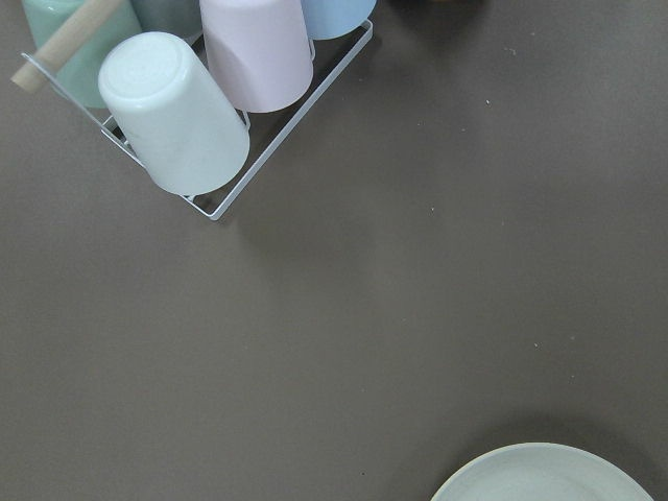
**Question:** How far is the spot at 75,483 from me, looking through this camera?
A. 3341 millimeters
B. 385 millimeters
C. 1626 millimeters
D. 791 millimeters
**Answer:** B. 385 millimeters

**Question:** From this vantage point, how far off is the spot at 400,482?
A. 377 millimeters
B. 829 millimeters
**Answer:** A. 377 millimeters

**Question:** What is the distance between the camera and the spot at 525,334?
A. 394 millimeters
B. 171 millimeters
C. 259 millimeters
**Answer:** A. 394 millimeters

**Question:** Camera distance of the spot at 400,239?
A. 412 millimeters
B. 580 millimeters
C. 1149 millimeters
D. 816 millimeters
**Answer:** A. 412 millimeters

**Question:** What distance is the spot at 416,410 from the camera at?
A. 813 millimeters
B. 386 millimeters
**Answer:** B. 386 millimeters

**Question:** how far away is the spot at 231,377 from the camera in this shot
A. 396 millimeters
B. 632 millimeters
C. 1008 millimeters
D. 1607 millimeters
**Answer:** A. 396 millimeters

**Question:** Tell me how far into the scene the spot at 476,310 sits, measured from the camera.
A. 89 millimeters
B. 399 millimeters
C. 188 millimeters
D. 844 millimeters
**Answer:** B. 399 millimeters

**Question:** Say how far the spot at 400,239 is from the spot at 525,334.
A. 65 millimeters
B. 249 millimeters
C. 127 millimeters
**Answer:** C. 127 millimeters

